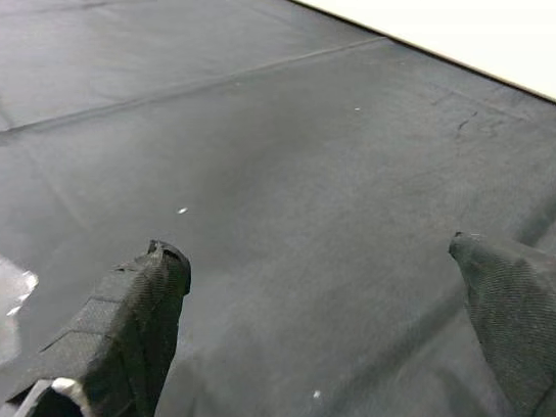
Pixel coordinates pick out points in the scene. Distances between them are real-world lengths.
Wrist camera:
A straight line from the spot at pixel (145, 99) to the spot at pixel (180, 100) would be 2 cm long.
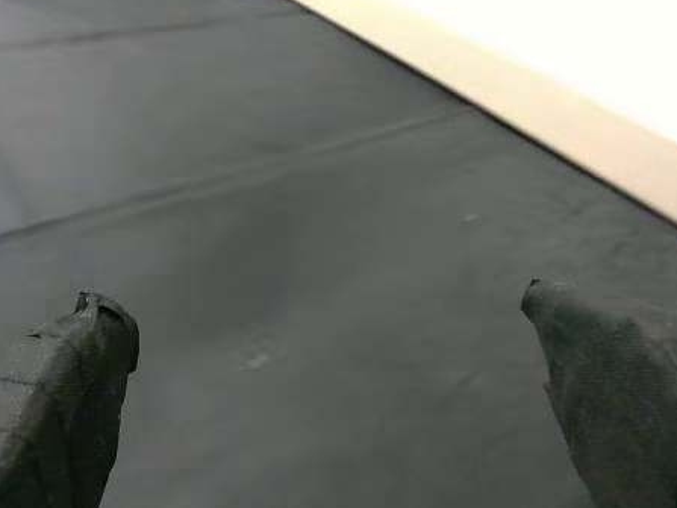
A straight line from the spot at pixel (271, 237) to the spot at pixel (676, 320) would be 19 cm long.
